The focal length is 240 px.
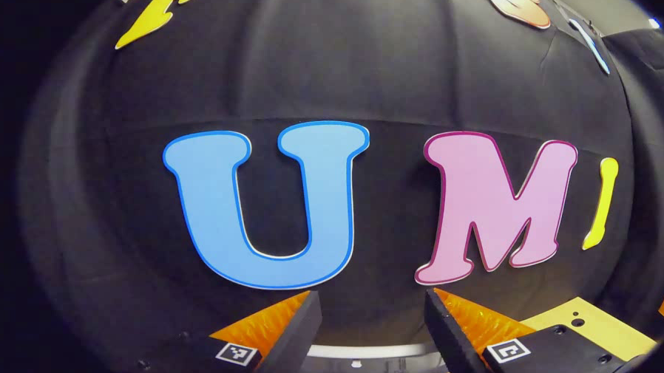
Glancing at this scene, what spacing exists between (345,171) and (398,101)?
142mm

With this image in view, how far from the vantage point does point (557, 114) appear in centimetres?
28.0

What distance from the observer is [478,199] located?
332 millimetres

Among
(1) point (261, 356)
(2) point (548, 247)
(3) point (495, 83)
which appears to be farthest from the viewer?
(2) point (548, 247)

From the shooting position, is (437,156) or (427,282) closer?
(437,156)

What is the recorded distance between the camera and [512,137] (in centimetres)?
30.5

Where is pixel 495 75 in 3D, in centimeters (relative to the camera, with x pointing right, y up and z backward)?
(26.7, 22.3, -28.8)

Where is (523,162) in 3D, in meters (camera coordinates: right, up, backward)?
(0.331, 0.052, -0.310)

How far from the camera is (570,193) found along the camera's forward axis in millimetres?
303

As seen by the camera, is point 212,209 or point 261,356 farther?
point 212,209

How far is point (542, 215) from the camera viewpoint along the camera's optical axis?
1.053ft

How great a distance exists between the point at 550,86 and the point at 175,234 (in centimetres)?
80.4

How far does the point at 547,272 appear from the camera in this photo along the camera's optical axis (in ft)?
1.143

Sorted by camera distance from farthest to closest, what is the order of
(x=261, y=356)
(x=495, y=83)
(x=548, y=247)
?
(x=548, y=247), (x=495, y=83), (x=261, y=356)

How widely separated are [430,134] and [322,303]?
0.389 metres

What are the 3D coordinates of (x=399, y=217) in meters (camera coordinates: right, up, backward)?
(0.104, -0.055, -0.352)

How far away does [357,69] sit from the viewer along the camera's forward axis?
1.019 ft

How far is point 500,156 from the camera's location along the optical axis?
31.3 cm

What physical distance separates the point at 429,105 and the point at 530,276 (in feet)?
1.583

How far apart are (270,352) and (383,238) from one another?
31.1 centimetres

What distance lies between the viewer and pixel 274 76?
0.315 metres

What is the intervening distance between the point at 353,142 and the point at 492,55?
1.029 feet

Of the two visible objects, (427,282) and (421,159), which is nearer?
(421,159)
